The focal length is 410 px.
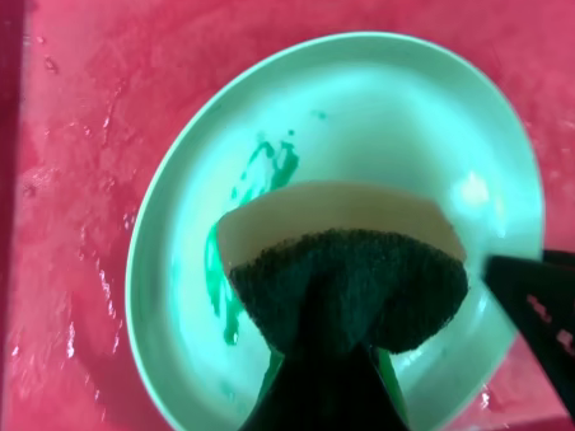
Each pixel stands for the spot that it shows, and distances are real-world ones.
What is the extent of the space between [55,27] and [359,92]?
0.10 metres

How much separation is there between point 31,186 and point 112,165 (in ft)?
0.08

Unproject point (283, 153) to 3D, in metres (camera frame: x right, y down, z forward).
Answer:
(-0.001, -0.024, 0.159)

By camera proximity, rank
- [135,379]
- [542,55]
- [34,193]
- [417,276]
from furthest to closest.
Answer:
[542,55], [135,379], [34,193], [417,276]

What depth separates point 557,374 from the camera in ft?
0.52

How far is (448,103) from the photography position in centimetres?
17.4

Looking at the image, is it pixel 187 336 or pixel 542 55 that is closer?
pixel 187 336

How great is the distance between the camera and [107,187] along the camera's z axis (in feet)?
0.48

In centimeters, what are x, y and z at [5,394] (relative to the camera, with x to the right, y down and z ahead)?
(-9.5, 6.1, 14.9)

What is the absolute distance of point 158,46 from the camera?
0.461ft

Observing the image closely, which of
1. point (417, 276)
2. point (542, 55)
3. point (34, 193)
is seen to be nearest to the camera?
point (417, 276)

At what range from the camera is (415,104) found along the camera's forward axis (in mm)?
170

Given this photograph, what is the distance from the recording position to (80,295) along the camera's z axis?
149 millimetres

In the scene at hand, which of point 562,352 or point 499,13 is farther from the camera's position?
point 499,13

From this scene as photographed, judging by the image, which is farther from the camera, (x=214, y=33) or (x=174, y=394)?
(x=174, y=394)

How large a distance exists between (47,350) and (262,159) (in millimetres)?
100

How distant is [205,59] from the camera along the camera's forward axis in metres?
0.15

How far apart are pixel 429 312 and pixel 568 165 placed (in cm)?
17.8

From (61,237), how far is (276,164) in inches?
3.03

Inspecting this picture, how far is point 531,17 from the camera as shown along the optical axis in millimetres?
184

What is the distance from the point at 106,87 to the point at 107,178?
0.03 metres

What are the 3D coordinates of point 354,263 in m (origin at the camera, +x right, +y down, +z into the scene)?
(0.014, 0.010, 0.086)

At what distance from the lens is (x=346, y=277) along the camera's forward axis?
8.5 centimetres
